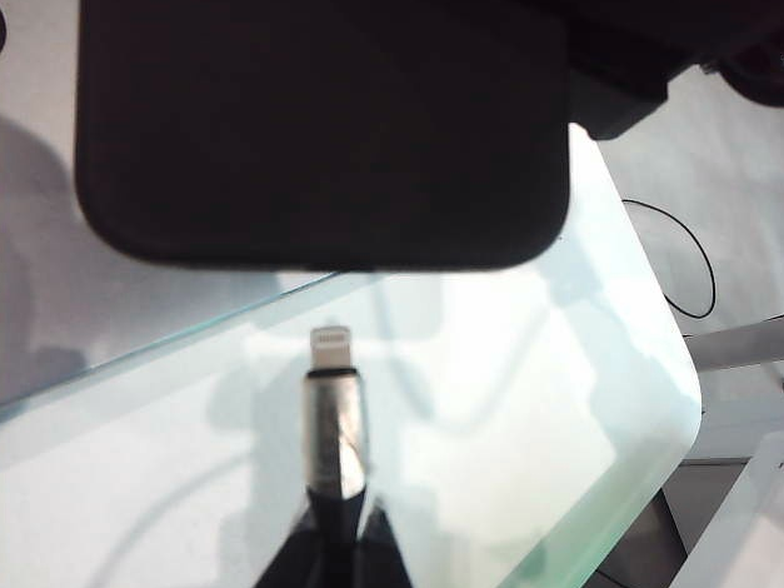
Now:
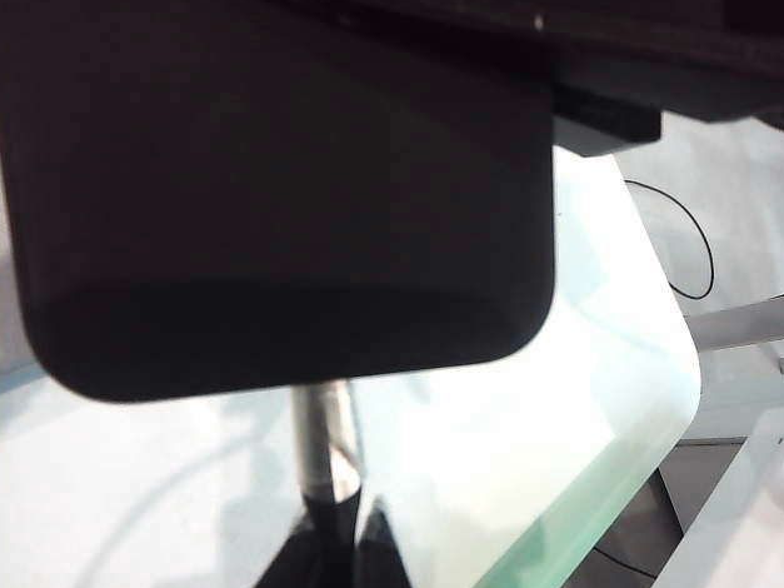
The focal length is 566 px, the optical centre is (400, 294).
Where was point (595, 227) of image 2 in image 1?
[596, 247]
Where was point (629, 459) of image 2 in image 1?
[632, 479]
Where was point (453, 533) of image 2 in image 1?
[456, 553]
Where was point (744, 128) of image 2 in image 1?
[743, 146]
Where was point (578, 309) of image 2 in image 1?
[580, 329]
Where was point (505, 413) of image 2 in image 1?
[508, 432]
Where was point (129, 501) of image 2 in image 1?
[137, 517]
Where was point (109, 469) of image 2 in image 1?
[118, 486]
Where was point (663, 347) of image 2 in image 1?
[664, 366]
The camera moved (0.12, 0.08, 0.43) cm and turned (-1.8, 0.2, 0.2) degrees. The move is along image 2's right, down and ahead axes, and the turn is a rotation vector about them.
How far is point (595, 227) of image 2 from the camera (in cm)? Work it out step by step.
Same point in image 1: (596, 247)
Lens distortion: small
Without the rotation = (596, 247) rotated by (1.8, -0.2, -0.2) degrees = (594, 228)
Disparity in x = 594 - 595 = -1 px, too small to triangulate
Depth by eye ≈ 37.1 cm
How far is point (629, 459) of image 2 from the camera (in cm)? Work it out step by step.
Same point in image 1: (632, 479)
Lens distortion: small
Without the rotation = (632, 479) rotated by (1.8, -0.2, -0.2) degrees = (628, 458)
Disparity in x = 628 - 629 = -1 px, too small to triangulate
Depth by eye ≈ 34.4 cm
